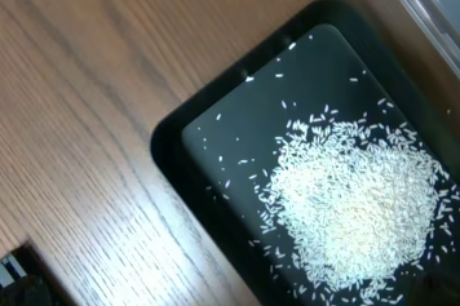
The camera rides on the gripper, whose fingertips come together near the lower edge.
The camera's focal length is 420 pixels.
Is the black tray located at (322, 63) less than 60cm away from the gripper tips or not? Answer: Yep
